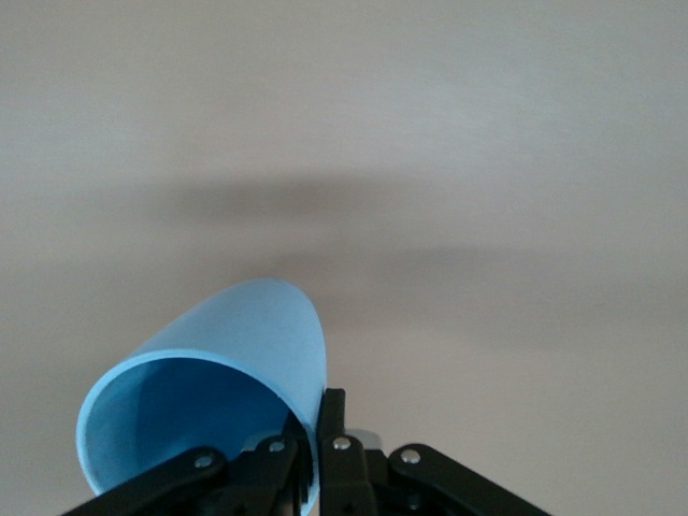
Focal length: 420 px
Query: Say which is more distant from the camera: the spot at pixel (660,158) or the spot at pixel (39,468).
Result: the spot at pixel (39,468)
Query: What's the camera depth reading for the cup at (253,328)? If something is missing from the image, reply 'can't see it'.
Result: 0.140 m
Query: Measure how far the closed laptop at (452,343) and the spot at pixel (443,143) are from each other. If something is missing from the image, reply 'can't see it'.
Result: can't see it
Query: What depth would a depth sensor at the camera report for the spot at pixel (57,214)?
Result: 0.343 m
